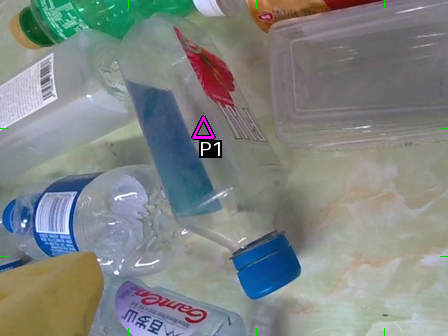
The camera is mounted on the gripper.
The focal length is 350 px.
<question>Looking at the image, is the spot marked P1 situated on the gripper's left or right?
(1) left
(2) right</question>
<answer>(1) left</answer>
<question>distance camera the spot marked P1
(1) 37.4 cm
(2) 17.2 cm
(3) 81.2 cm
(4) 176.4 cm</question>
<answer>(2) 17.2 cm</answer>
